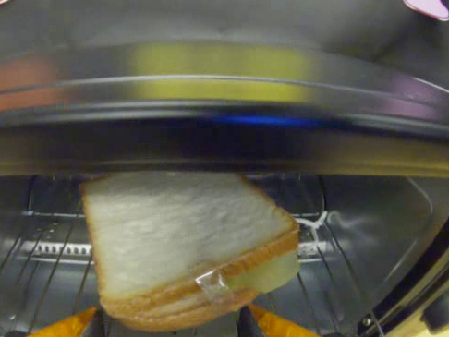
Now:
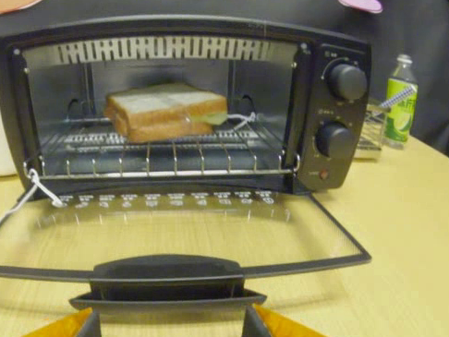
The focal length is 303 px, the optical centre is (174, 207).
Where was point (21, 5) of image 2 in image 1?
out of view
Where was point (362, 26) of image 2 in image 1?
[425, 35]
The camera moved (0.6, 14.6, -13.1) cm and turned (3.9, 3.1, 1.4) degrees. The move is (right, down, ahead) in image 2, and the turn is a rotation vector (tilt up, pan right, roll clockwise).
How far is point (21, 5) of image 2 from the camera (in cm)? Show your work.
Match in image 1: out of view, so can't triangulate
Depth by eye ≈ 51.7 cm
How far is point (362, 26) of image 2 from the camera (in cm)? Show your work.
Match in image 1: (425, 35)
Lens distortion: too large to triangulate
Depth by eye ≈ 55.3 cm
